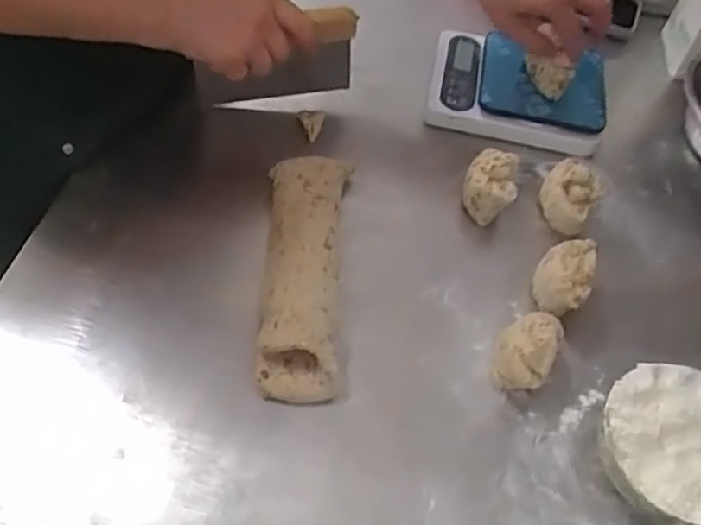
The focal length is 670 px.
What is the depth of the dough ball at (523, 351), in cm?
50.9
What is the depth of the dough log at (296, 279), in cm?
54.4
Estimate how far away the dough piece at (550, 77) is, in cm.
67.6
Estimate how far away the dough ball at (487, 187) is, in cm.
60.4
